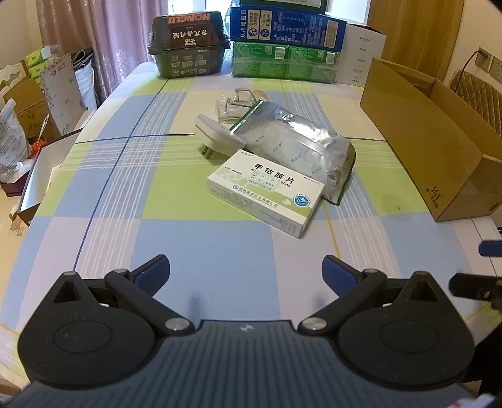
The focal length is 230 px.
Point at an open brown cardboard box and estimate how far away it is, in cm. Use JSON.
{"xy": [433, 135], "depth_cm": 25.0}
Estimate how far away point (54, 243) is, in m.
0.215
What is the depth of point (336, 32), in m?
0.428
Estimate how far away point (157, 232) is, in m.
0.240
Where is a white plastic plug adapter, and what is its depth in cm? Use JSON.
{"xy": [216, 135], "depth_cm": 28.1}
